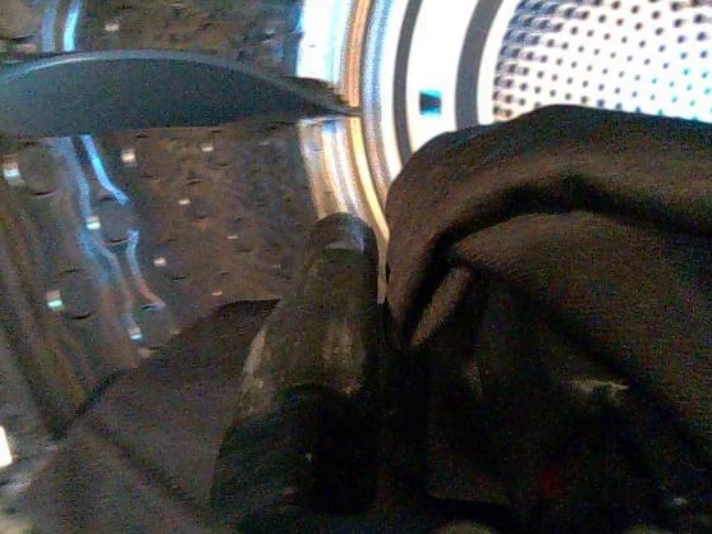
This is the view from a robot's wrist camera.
The perforated drum at 626,36 is it farther from camera than the dark garment at 574,226?
yes
Can you tell how far point 451,289 is from the camera? Give it in meters. Leave out the unit.
0.074
Depth check: which is nearer the camera, point 13,284 or point 311,178?
point 13,284
